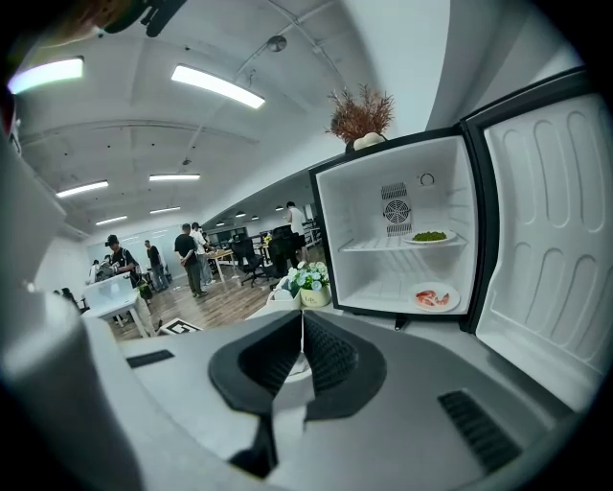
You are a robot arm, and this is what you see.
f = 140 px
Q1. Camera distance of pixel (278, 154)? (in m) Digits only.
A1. 2.968

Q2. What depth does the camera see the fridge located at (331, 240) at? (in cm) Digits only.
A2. 42.7

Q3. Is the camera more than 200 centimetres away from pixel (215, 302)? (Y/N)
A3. Y.

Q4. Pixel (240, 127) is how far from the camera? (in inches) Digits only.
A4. 95.1

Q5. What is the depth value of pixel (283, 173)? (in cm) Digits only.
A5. 301.1

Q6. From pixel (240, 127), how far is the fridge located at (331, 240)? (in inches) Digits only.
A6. 135.1

